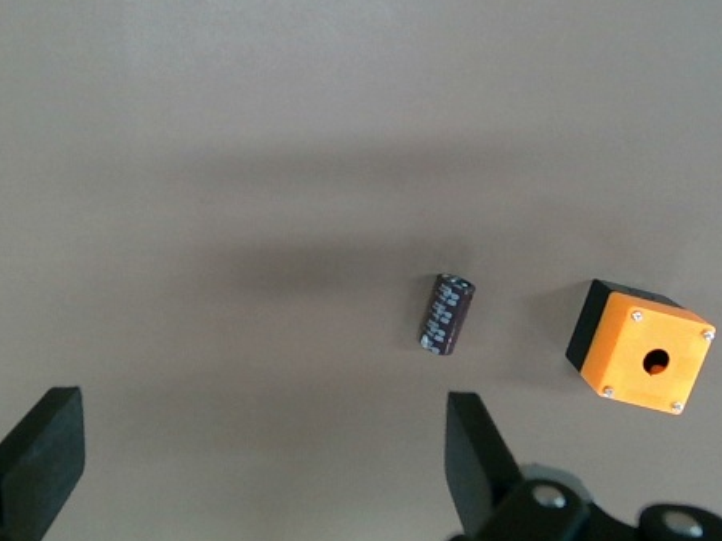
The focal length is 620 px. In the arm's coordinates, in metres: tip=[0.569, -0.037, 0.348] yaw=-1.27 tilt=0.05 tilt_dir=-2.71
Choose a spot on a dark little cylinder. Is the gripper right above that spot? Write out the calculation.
Dark little cylinder: pixel (452, 292)
Where the gripper would land: (291, 186)
Error right in the image: about 0.129 m
Error up in the image: about -0.086 m
Image right, in the arm's axes = (cos(yaw), sin(yaw)) = (cos(-1.27), sin(-1.27)) = (0.296, -0.955)
Image up, in the arm's axes = (-sin(yaw), cos(yaw)) = (0.955, 0.296)
Move = error right * image right + error up * image up = 0.129 * (0.296, -0.955) + (-0.086) * (0.955, 0.296) = (-0.044, -0.149) m
Goal = tip + move = (0.569, -0.037) + (-0.044, -0.149) = (0.525, -0.186) m
Length of the move = sqrt((-0.044)^2 + (-0.149)^2) = 0.155 m
Lined up (within 0.02 m)? 0.155 >= 0.02, so no
